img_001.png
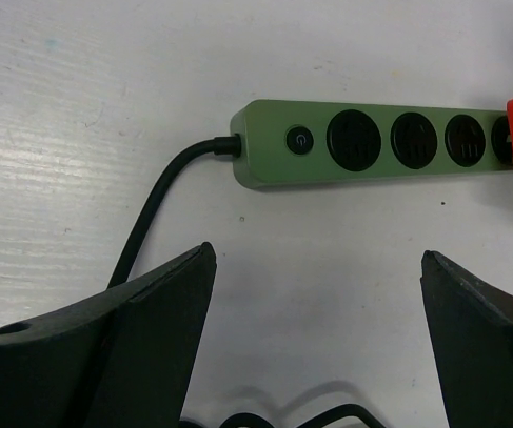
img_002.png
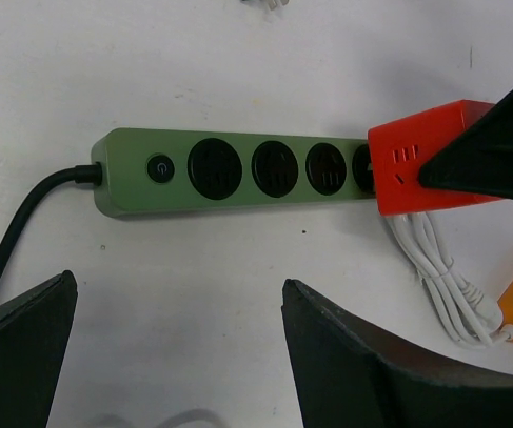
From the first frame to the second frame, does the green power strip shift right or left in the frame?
Left

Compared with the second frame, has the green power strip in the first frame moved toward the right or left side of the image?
Right

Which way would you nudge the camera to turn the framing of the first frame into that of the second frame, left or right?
Right

